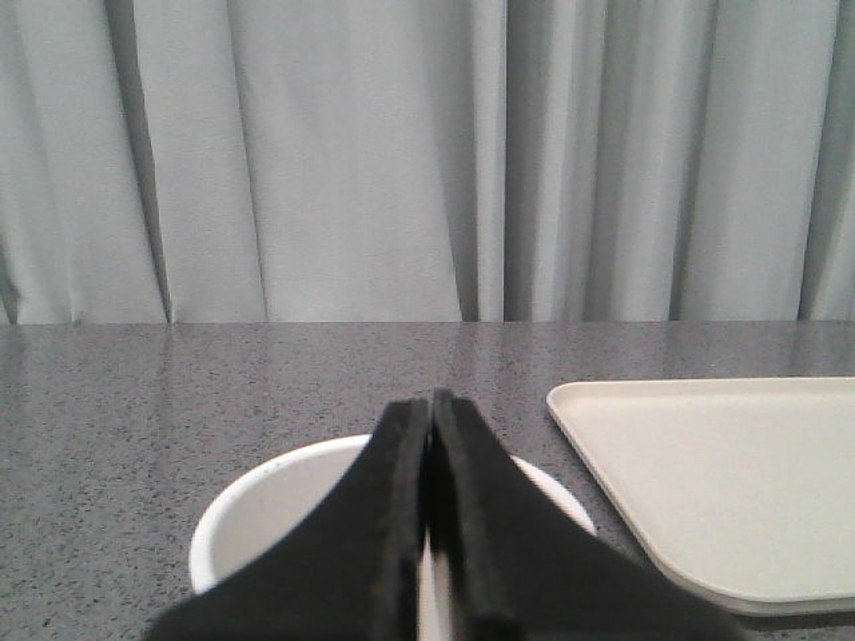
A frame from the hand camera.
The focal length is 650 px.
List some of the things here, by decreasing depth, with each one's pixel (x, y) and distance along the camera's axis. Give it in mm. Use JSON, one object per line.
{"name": "gray curtain", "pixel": [162, 160], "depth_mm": 575}
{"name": "white rectangular tray", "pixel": [742, 492], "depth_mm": 340}
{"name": "white bowl", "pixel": [271, 498], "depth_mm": 189}

